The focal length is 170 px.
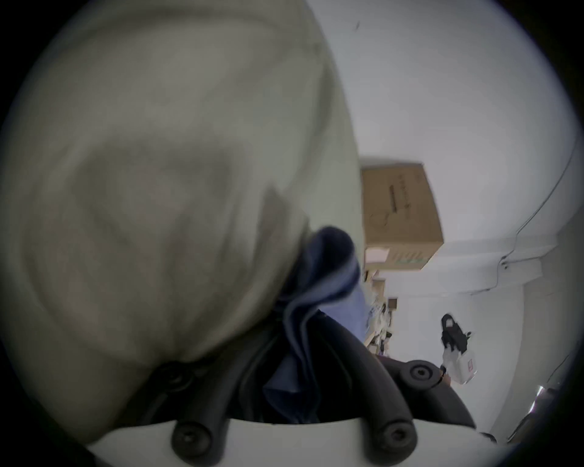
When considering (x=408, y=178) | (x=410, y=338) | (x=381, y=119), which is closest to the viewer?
(x=381, y=119)

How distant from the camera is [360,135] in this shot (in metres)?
0.916

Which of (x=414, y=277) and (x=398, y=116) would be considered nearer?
(x=398, y=116)

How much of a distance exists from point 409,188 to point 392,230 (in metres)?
0.327

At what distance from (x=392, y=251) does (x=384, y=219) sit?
0.200 m

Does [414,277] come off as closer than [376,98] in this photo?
No

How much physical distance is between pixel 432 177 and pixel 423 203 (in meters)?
0.418

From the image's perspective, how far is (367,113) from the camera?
761 millimetres

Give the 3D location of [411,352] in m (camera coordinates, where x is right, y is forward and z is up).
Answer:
(2.085, 2.084, -2.077)

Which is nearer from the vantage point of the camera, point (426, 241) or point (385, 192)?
point (426, 241)

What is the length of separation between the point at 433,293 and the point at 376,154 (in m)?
2.839

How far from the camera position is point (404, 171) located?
970 millimetres

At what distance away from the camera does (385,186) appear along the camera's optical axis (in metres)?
1.004

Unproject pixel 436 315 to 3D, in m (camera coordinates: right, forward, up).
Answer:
(2.537, 2.138, -1.432)

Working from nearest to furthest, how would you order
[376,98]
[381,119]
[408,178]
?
[376,98]
[381,119]
[408,178]

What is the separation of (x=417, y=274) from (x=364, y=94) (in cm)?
311.2

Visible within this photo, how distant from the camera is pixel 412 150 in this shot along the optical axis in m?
0.878

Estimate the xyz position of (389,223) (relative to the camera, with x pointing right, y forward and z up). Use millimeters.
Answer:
(557, 890, 60)

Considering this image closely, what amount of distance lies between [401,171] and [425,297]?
265.7cm

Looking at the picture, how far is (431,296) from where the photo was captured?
231.3 centimetres

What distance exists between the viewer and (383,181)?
1.028 meters

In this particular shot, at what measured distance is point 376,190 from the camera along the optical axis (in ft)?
3.367

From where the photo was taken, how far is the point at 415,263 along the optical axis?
1.011 m
